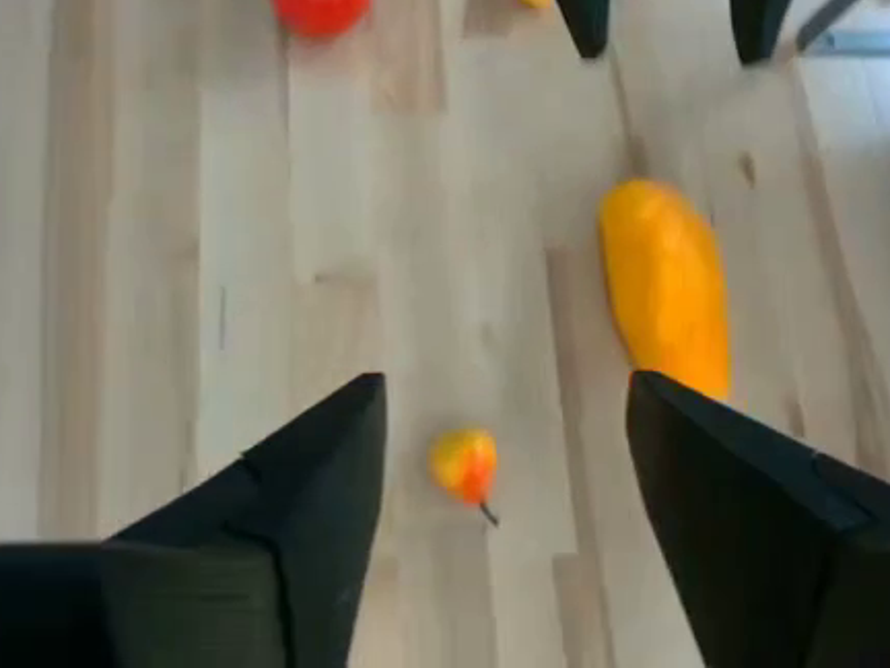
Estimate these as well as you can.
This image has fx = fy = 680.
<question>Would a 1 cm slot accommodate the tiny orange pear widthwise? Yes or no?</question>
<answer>No.</answer>
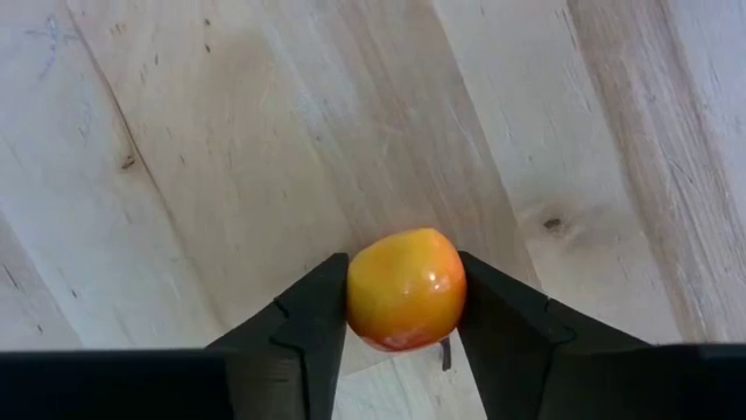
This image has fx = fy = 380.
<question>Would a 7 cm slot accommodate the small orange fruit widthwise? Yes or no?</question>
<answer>Yes.</answer>
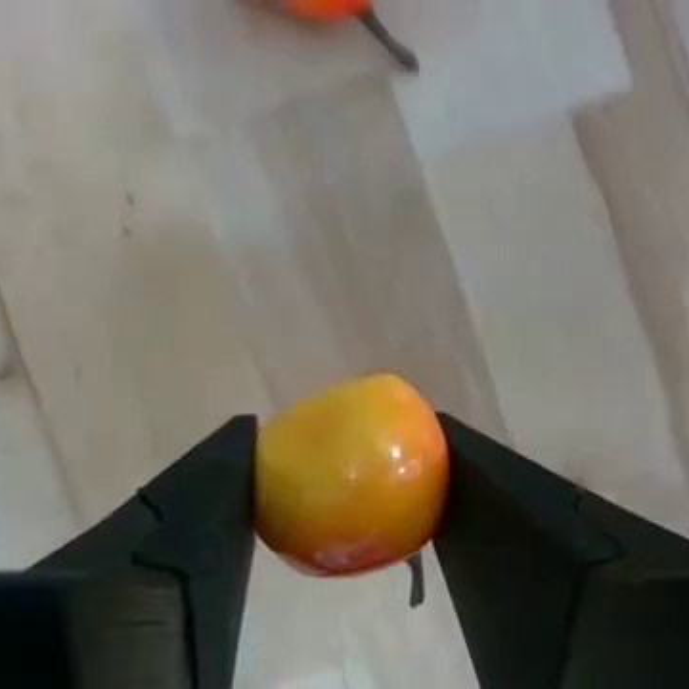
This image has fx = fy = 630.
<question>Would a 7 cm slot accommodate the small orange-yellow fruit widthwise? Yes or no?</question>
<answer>Yes.</answer>
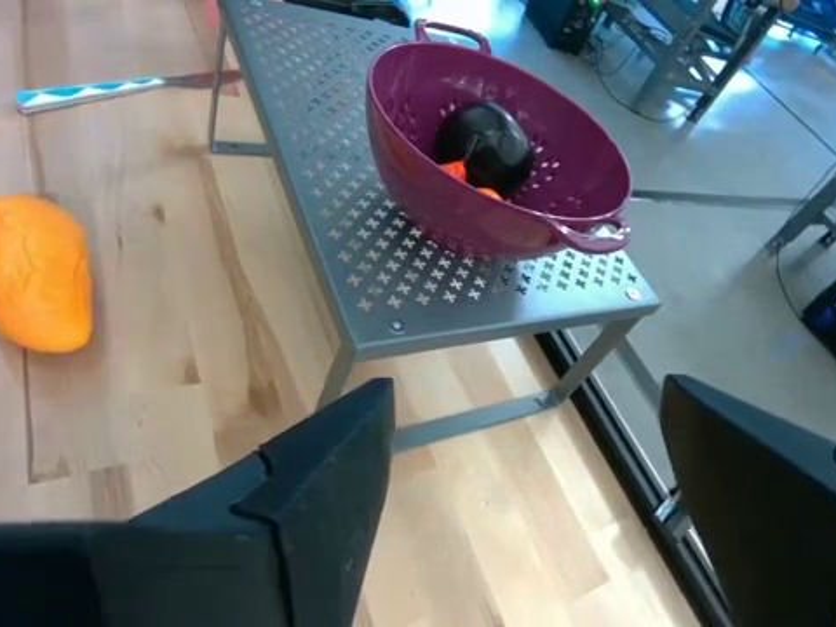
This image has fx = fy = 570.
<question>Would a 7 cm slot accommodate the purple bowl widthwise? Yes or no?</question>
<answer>No.</answer>
